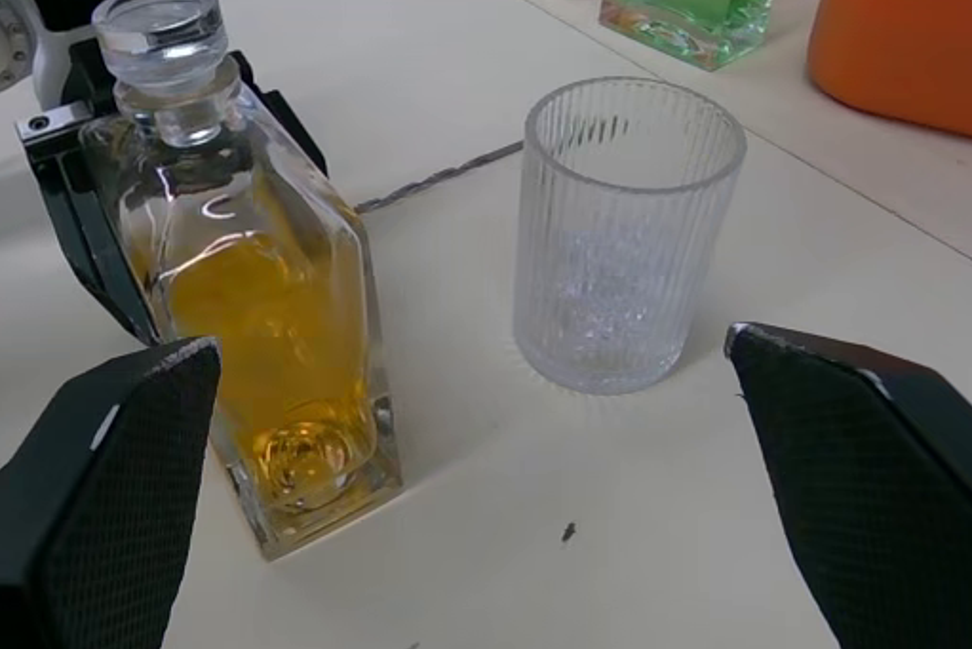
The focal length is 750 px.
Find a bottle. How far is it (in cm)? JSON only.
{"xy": [246, 250], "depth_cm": 16.9}
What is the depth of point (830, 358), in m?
0.08
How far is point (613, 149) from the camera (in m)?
0.27
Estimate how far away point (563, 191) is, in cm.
22.6
